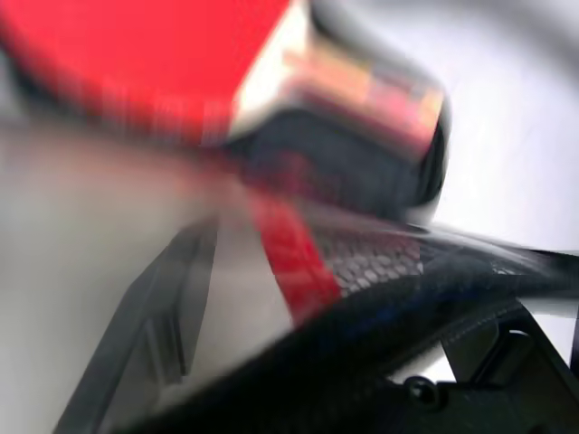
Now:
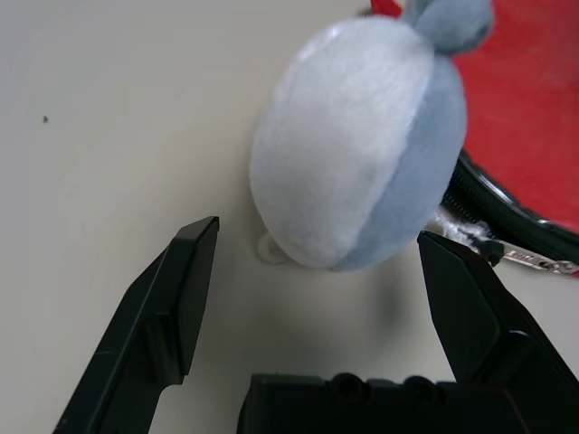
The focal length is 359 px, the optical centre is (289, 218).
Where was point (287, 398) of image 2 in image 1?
on the gripper
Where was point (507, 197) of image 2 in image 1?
moved
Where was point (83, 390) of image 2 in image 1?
on the gripper
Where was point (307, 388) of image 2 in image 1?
on the gripper
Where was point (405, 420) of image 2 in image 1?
on the gripper
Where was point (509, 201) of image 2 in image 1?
moved
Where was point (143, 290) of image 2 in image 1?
on the gripper
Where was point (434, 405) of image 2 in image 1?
on the gripper
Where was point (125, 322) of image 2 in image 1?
on the gripper
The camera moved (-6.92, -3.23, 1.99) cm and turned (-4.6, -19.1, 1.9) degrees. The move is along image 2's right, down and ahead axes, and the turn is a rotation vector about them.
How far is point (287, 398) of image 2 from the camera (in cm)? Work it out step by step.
Same point in image 1: it moves with the camera, so can't triangulate
Depth ~ 5.9 cm
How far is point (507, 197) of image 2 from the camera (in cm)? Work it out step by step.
Same point in image 1: it moved, so can't triangulate
Depth ~ 14.4 cm
